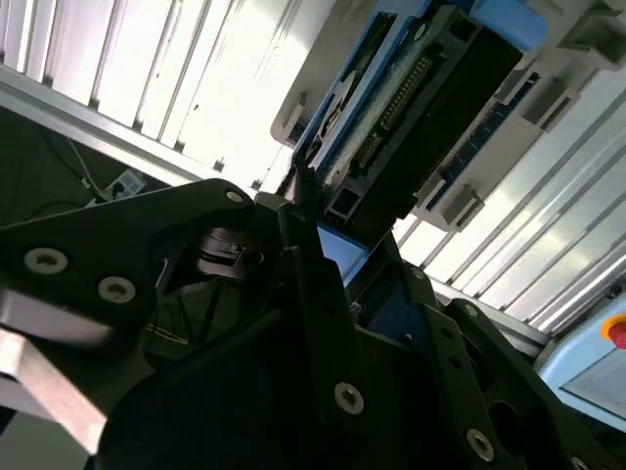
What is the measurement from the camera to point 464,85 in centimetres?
9.7

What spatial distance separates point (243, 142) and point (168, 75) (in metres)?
0.083

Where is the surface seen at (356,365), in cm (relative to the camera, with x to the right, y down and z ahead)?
(0.8, 2.4, 7.0)

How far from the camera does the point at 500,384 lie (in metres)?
0.098

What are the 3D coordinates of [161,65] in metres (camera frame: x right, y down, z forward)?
(-0.125, -0.141, 0.324)

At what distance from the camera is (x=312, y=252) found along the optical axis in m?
0.100

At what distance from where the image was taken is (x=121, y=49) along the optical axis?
0.317 meters

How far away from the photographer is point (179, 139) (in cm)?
35.8

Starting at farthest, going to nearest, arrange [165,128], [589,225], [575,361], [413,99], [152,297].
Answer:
[575,361] > [589,225] > [165,128] > [413,99] > [152,297]

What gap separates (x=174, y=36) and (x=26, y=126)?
3.785ft

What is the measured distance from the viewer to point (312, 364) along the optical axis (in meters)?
0.066

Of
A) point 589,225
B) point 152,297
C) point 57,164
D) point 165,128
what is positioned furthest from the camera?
point 57,164

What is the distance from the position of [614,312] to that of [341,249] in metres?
0.433

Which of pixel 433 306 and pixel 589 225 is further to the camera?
pixel 589 225

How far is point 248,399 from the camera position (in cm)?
6.5

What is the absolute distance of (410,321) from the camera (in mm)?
103

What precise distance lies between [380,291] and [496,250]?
1.094 ft

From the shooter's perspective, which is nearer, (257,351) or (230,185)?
(257,351)

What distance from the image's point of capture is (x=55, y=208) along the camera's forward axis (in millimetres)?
1300

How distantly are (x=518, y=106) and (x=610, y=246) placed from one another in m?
0.202

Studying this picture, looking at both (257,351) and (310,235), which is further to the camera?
(310,235)

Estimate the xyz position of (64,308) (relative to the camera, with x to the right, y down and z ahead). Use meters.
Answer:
(-0.038, 0.011, 0.058)

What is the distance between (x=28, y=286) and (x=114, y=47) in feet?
1.071
